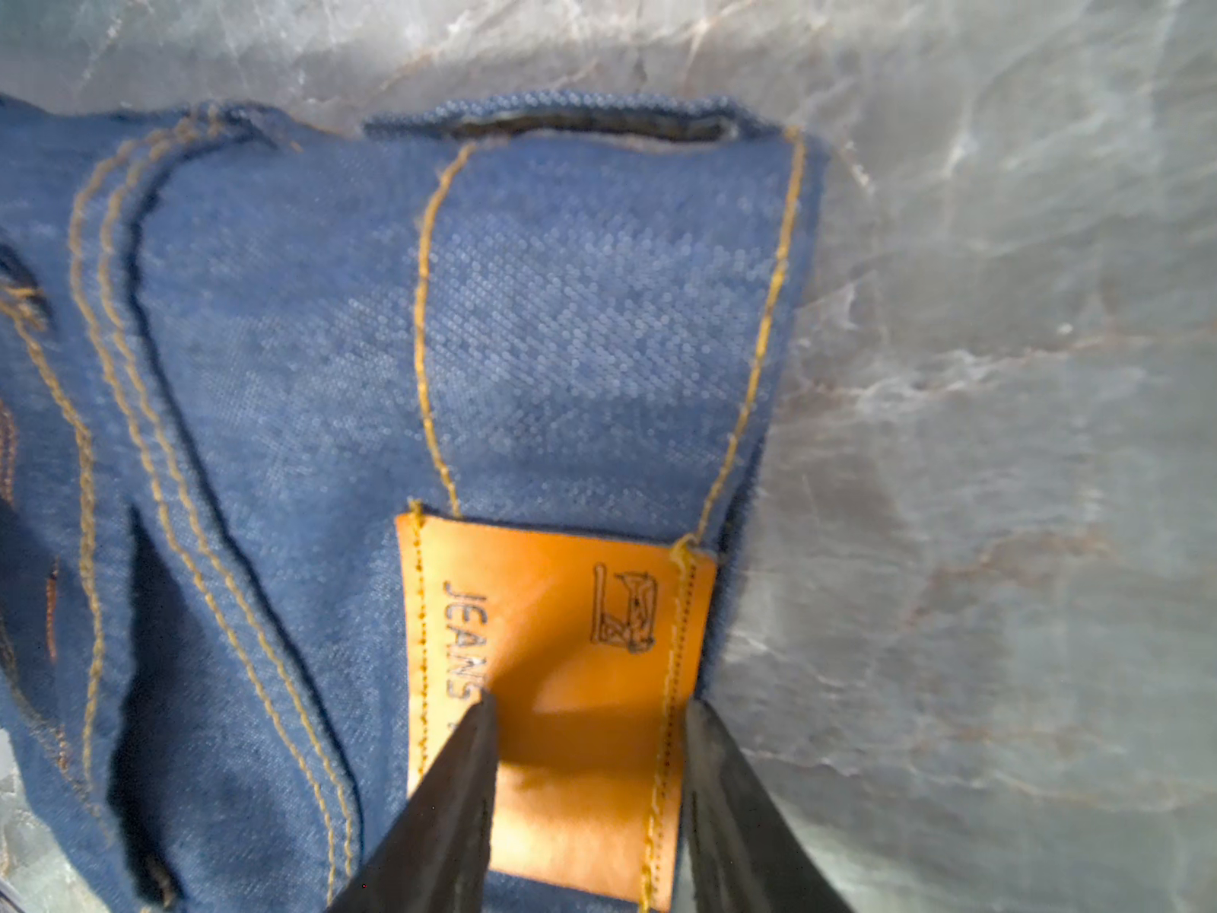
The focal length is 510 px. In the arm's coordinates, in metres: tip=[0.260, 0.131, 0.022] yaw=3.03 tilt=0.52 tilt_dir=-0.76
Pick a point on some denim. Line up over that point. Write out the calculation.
Denim: at (141, 454)
Going straight down, the gripper lands at: (577, 735)
Offset right in the picture ~ -0.073 m
Offset up in the picture ~ 0.048 m
Picture right, in the arm's axes = (cos(yaw), sin(yaw)) = (cos(3.03), sin(3.03)) = (-0.994, 0.111)
Picture up, in the arm's axes = (-sin(yaw), cos(yaw)) = (-0.111, -0.994)
Move = offset right * picture right + offset up * picture up = -0.073 * (-0.994, 0.111) + 0.048 * (-0.111, -0.994) = (0.067, -0.056) m
Target = tip + move = (0.260, 0.131) + (0.067, -0.056) = (0.327, 0.075) m
Distance to move = sqrt(0.067**2 + (-0.056)**2) = 0.087 m
Lined up before moving (within 0.02 m)? 0.087 >= 0.02, so no
